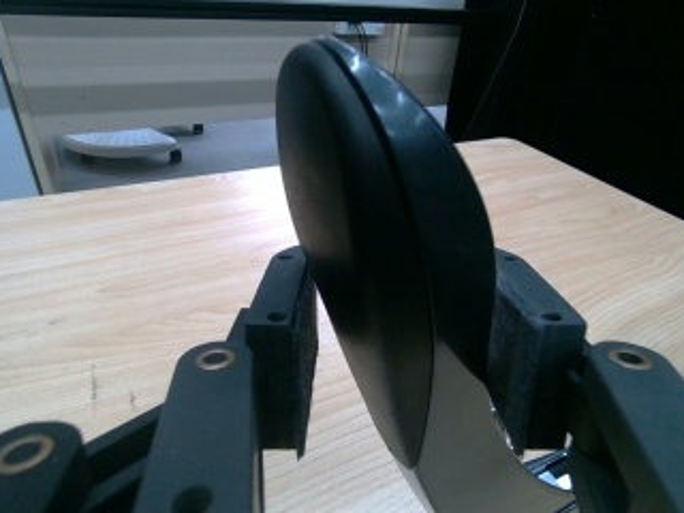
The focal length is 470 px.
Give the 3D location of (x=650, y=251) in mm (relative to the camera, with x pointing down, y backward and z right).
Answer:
(-6, -493, 332)

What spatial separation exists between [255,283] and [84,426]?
0.164 meters

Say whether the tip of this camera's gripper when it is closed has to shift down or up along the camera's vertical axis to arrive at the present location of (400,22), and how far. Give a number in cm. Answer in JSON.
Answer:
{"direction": "up", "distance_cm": 66.5}

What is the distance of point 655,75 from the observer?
1.176 metres

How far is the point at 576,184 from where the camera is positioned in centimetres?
62.5

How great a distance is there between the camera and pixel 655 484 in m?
0.048

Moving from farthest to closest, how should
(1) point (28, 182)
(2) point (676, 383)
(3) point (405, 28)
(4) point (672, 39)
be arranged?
1. (3) point (405, 28)
2. (1) point (28, 182)
3. (4) point (672, 39)
4. (2) point (676, 383)

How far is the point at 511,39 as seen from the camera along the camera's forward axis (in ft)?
4.377

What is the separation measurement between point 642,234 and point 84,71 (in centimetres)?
135.0

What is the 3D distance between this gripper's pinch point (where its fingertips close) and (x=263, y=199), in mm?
417

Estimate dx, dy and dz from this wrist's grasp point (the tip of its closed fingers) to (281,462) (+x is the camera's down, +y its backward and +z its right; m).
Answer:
(0.109, -0.148, -0.045)

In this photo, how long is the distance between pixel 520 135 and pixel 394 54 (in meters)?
0.514

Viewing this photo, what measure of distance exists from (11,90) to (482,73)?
1323 mm

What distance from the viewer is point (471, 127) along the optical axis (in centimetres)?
154.7

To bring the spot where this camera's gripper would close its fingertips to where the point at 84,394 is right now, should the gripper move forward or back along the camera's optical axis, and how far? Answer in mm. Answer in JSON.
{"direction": "forward", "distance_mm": 174}

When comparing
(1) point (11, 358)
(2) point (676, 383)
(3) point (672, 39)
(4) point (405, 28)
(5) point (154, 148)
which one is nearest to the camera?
(2) point (676, 383)

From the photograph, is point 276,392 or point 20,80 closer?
point 276,392

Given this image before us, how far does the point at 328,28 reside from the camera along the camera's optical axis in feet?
4.972

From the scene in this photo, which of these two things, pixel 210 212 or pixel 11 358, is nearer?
pixel 11 358

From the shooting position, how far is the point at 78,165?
5.872 ft

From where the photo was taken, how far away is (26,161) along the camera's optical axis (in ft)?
4.109

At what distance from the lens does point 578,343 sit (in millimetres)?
73

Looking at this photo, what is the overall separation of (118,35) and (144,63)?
3.68 inches

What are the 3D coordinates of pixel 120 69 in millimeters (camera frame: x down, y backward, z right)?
(-522, -1293, -617)

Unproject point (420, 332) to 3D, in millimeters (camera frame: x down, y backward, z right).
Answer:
(12, -74, 13)

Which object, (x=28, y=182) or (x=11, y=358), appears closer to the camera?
(x=11, y=358)

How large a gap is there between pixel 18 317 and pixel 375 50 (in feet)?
4.840
